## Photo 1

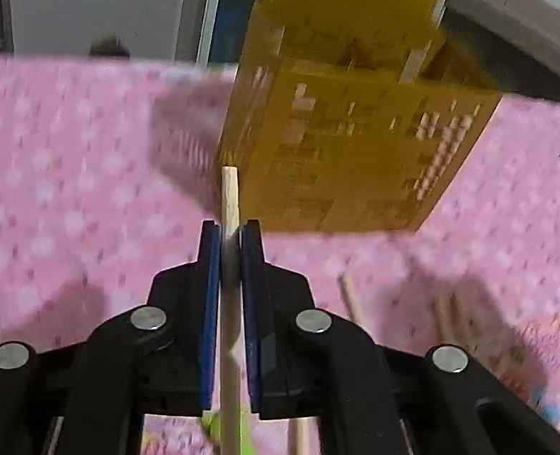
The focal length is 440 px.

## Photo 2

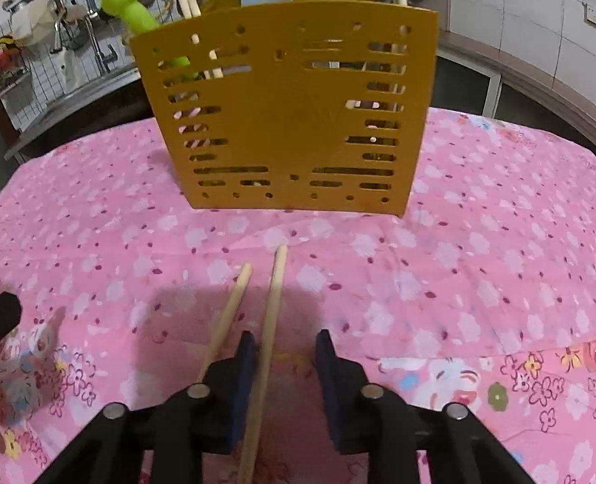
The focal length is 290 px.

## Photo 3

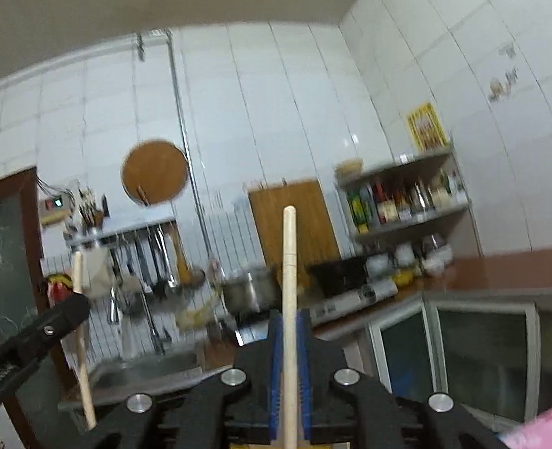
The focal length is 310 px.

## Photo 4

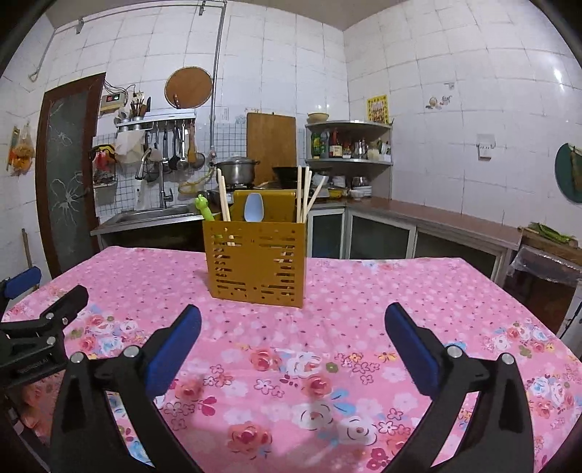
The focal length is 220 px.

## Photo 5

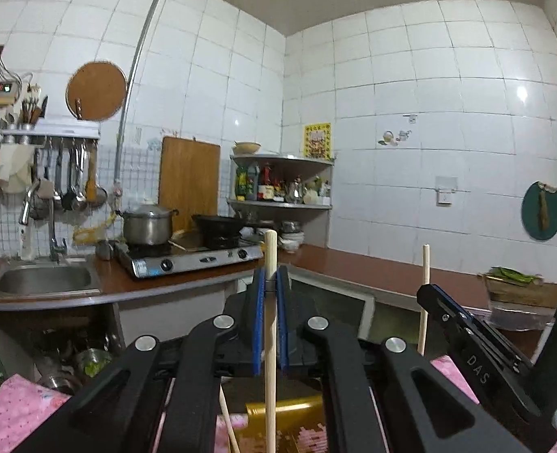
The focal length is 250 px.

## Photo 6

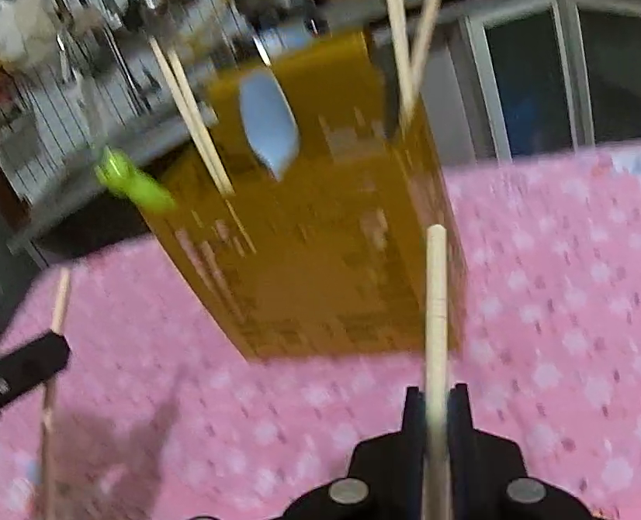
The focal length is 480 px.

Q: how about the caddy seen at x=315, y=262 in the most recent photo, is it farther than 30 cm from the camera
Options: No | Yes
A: No
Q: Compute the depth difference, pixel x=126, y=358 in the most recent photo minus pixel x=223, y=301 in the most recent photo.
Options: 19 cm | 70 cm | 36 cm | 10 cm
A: 10 cm
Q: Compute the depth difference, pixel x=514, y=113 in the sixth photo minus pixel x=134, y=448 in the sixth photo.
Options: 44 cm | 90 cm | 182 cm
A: 90 cm
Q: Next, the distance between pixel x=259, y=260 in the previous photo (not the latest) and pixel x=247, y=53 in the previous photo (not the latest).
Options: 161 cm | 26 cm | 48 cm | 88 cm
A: 161 cm
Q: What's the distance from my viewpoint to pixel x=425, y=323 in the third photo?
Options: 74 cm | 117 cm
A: 117 cm
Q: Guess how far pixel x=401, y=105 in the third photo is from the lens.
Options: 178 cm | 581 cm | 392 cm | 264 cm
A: 178 cm
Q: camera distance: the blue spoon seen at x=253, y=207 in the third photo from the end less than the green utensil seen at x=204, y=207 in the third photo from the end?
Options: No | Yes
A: No
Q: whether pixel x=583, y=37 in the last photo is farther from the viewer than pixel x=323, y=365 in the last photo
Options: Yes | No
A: Yes
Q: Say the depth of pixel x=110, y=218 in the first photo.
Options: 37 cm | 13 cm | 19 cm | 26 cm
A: 26 cm
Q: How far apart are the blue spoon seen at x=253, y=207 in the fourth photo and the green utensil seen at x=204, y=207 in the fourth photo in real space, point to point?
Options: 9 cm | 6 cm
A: 9 cm
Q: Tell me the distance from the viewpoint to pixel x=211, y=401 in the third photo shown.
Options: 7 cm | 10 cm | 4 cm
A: 7 cm
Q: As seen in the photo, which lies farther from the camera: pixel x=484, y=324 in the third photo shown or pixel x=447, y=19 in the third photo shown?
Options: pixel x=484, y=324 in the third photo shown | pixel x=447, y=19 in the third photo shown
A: pixel x=447, y=19 in the third photo shown
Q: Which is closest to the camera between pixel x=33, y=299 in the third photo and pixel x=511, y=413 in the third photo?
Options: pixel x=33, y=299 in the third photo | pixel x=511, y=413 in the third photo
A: pixel x=511, y=413 in the third photo
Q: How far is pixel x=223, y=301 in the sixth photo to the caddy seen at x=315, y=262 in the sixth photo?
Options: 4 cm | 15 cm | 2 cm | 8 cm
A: 8 cm
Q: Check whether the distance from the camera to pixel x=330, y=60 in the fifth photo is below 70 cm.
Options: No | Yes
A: No
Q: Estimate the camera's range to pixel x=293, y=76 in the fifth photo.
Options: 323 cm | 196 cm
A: 196 cm
